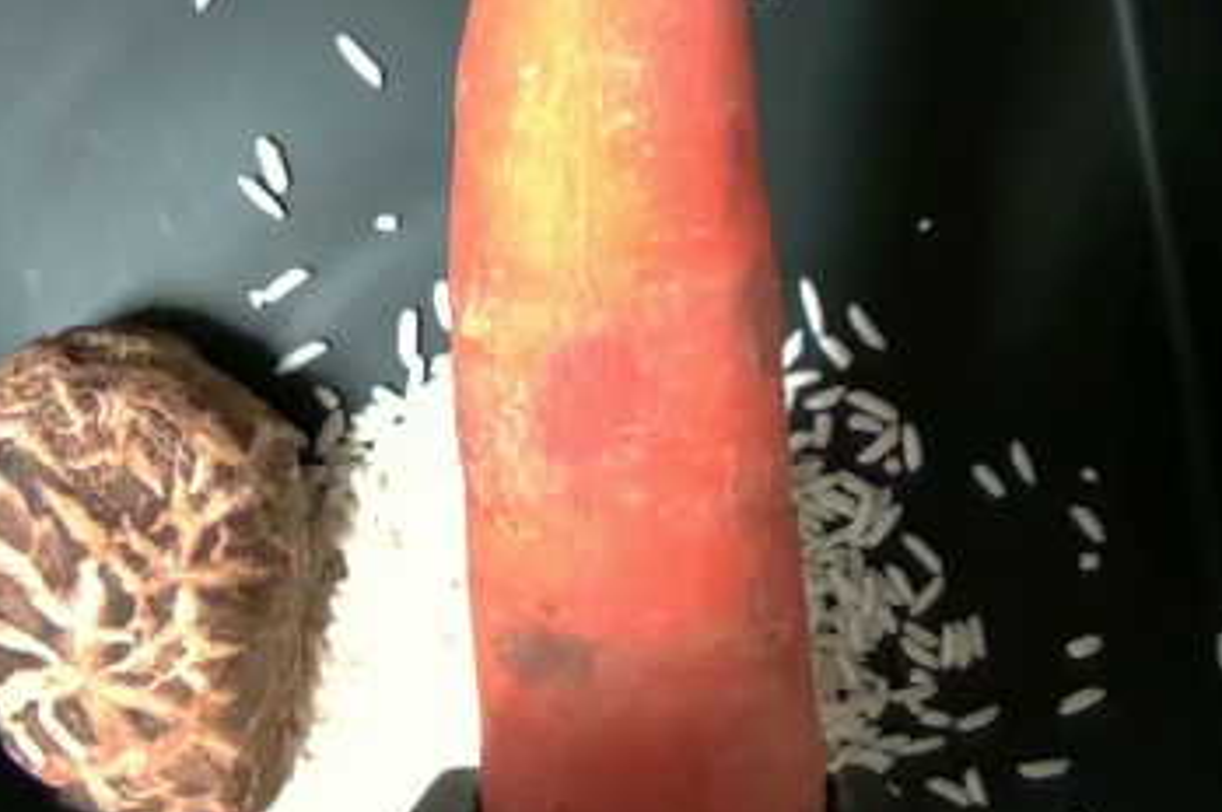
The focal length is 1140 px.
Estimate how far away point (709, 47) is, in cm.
8.4
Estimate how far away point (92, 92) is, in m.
0.138
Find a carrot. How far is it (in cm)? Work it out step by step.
Pixel: (639, 596)
Endpoints: (463, 435), (781, 415)
Span in the image = √((781 − 463)² + (435 − 415)²) = 319 px
Physical span ≈ 2.4 cm
Depth = focal length × physical span / span in the image = 1140 × 2.4 / 319 = 8.6 cm
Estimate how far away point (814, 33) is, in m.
0.139
